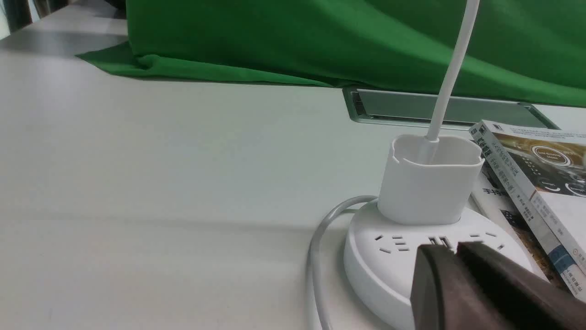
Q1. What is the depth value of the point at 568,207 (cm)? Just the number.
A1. 33.6

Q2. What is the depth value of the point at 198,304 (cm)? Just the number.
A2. 28.1

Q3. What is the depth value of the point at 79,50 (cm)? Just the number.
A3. 66.8

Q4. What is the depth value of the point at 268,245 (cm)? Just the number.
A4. 33.2

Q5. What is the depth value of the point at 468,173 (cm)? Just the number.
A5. 29.3

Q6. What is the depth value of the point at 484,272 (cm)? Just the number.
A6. 10.0

